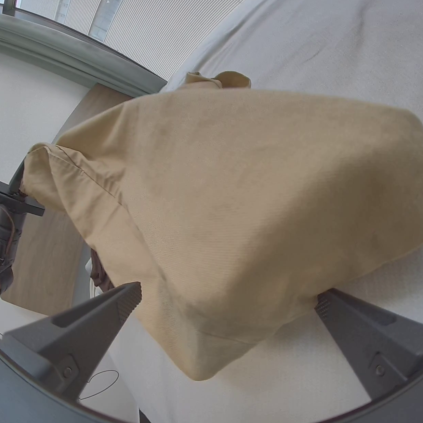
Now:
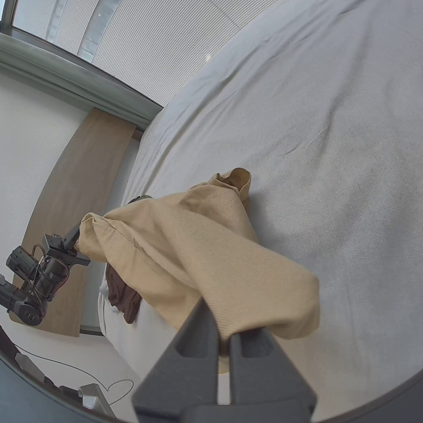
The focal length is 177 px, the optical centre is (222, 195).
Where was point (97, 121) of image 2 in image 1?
[100, 95]
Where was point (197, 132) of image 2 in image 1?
hidden
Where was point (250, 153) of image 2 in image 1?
[258, 75]
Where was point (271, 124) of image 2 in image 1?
[283, 42]
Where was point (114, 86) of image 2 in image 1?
[117, 59]
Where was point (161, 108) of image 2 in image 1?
[167, 82]
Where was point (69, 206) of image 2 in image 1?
hidden
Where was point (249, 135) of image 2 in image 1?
[254, 61]
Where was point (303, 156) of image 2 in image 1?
[331, 55]
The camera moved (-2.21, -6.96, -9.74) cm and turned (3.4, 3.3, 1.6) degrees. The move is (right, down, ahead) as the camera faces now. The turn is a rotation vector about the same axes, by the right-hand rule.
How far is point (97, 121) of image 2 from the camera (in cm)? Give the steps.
Match in image 1: (100, 95)
Lens distortion: too large to triangulate
Depth ≈ 112.3 cm
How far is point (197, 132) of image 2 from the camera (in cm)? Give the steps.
Match in image 1: hidden, so can't triangulate
Depth ≈ 52.6 cm
